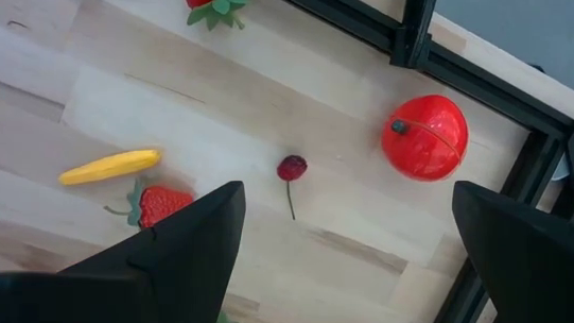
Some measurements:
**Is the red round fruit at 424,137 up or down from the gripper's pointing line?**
Down.

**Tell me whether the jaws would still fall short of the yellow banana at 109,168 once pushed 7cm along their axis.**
Yes.

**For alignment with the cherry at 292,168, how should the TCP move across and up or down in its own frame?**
3.4cm to the left and 5.0cm down.

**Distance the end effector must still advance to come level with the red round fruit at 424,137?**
11.1cm.

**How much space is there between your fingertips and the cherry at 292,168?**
13.7cm.

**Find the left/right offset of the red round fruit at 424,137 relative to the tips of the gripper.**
5.3cm to the right.

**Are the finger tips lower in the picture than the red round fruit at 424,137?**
Yes.

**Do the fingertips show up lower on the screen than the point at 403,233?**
No.

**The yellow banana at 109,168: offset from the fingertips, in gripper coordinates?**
15.6cm to the left, 4.6cm down and 11.4cm forward.

